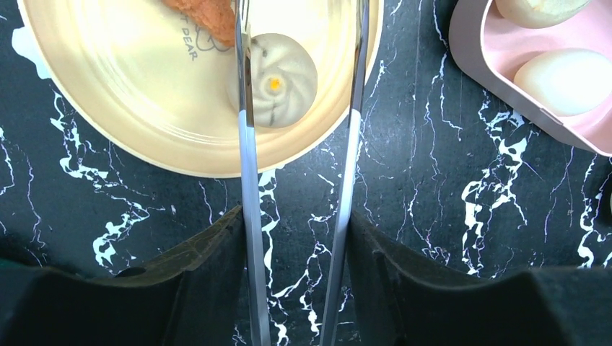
The sideways direction that takes the gripper toward the yellow plate at column 138, row 66 is left.
With the camera unmoved, the horizontal direction the pink lunch box tray at column 494, row 46 must move in to be centred is left.
The horizontal direction the white egg at column 564, row 77 must move in the image to reach the yellow plate at column 138, row 66 is left.
